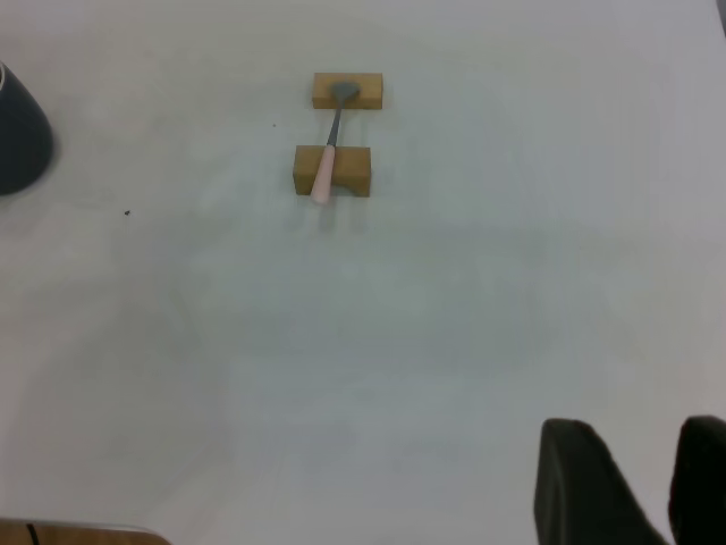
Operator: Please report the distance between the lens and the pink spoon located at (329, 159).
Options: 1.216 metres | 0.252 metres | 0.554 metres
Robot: 0.554 metres
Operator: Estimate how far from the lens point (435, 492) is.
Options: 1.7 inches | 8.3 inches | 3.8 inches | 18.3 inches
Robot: 18.3 inches
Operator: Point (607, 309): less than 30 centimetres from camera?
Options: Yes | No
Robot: No
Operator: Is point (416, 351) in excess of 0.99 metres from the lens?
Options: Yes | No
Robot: No
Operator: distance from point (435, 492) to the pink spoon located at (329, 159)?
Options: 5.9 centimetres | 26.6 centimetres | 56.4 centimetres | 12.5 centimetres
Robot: 26.6 centimetres
